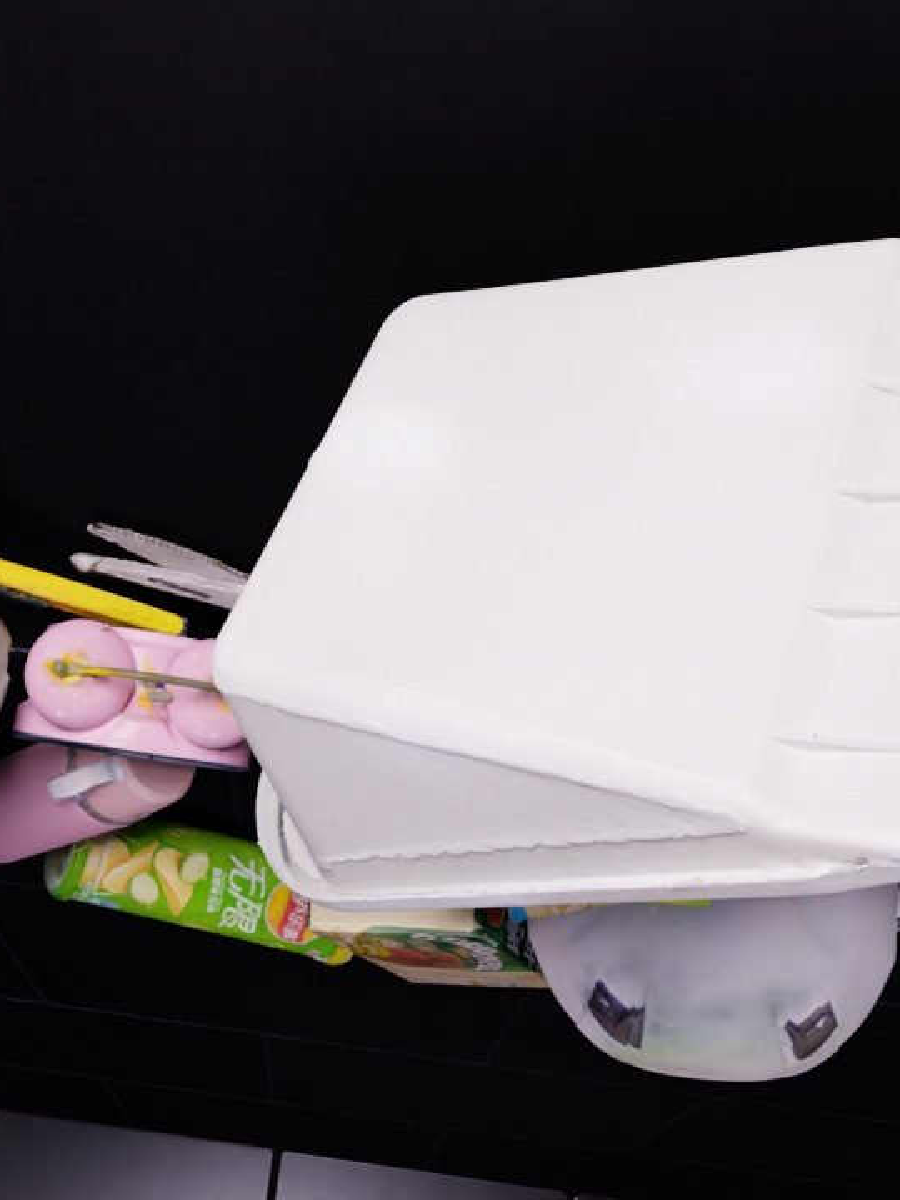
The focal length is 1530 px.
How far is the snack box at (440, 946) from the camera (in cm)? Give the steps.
Edge pixels: (309, 929), (525, 935)
Physical span parallel to the image plane ≈ 14.5 cm
Span in pixels = sqrt((525 - 309)^2 + (935 - 929)^2) = 216 px
Depth = focal length * physical span / span in pixels = 1530 * 14.5 / 216 = 102.7 cm
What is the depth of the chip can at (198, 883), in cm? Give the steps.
Edge pixels: (44, 877), (352, 953)
Physical span parallel to the image plane ≈ 21.9 cm
Span in pixels = sqrt((352 - 44)^2 + (953 - 877)^2) = 317 px
Depth = focal length * physical span / span in pixels = 1530 * 21.9 / 317 = 105.7 cm
